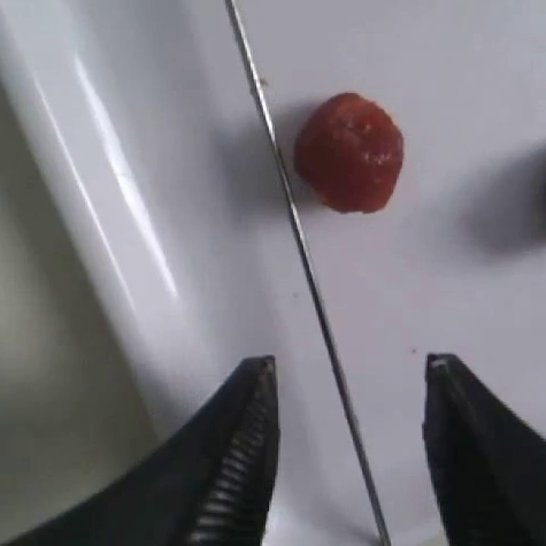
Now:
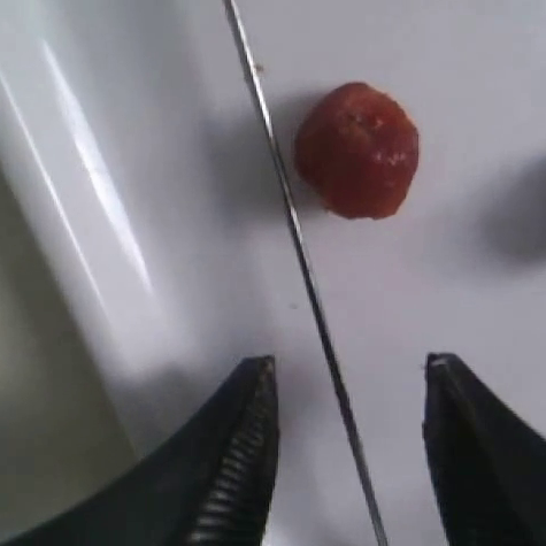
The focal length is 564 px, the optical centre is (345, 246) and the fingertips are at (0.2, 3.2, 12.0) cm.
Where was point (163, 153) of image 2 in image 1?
[179, 156]
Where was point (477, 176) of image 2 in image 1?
[458, 174]
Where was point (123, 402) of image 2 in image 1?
[149, 389]
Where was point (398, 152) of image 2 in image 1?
[384, 153]
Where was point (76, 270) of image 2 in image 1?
[106, 269]
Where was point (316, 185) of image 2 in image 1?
[314, 183]
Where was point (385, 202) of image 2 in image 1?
[374, 198]
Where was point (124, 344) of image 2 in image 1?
[149, 334]
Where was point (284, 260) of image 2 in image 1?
[287, 253]
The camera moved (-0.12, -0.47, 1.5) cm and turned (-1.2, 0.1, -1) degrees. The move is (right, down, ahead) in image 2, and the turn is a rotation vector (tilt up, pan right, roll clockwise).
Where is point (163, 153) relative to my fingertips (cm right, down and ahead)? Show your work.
In image 1: (179, 156)
Lens distortion: small
Without the rotation = (179, 156) rotated by (1.2, -0.1, 1) degrees = (179, 141)
Shift in x = 179 - 163 = 16 px
Pixels from centre = 179 - 345 = -166 px
Depth = (focal length * move right - pixels from centre * move ahead) / shift = (564 * (-0.12) - (-166) * 1.5) / 16 = (-67.68 - (-249)) / 16 = 181.32 / 16 = 11.3 cm
Right of the camera = (x - centre x) * depth / focal length = (163 - 345) * 11.3 / 564 = -3.6 cm
Down from the camera = (y - centre y) * depth / focal length = (153 - 246) * 11.3 / 564 = -1.9 cm
From the fingertips = (right, down, depth) - fingertips = (-3.6, -1.9, 11.3) - (0.2, 3.2, 12.0) = (-3.8, -5.1, -0.7) cm
Would the fingertips close on that exact spot? no
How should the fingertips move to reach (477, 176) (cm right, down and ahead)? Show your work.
In image 1: (458, 174)
Lens distortion: small
Without the rotation = (458, 174) rotated by (1.2, -0.1, 1) degrees = (459, 164)
Shift in x = 459 - 477 = -18 px
Pixels from centre = 459 - 345 = 114 px
Depth = (focal length * move right - pixels from centre * move ahead) / shift = (564 * (-0.12) - 114 * 1.5) / (-18) = (-67.68 - 171) / (-18) = -238.68 / (-18) = 13.3 cm
Right of the camera = (x - centre x) * depth / focal length = (477 - 345) * 13.3 / 564 = 3.1 cm
Down from the camera = (y - centre y) * depth / focal length = (176 - 246) * 13.3 / 564 = -1.7 cm
From the fingertips = (right, down, depth) - fingertips = (3.1, -1.7, 13.3) - (0.2, 3.2, 12.0) = (2.9, -4.9, 1.3) cm
Would the fingertips close on that exact spot? no
